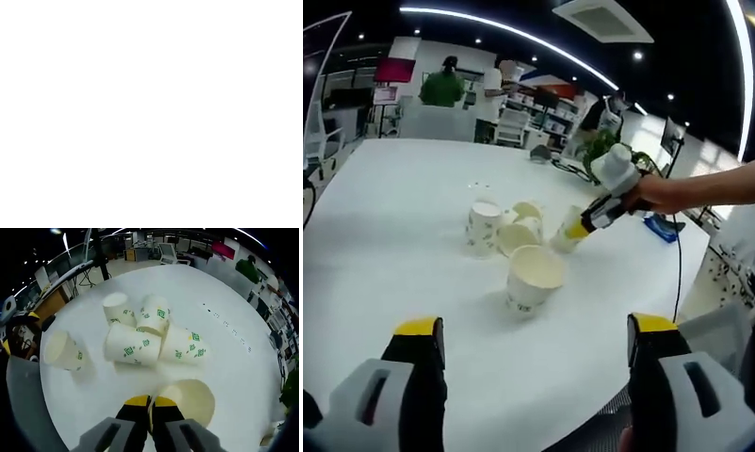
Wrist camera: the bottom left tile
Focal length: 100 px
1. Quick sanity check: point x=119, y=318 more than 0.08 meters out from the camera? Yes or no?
yes
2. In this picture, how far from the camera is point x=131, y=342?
0.141 meters
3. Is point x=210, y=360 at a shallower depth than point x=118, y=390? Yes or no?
no
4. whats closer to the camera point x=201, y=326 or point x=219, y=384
point x=219, y=384
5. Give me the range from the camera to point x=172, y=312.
0.261 meters
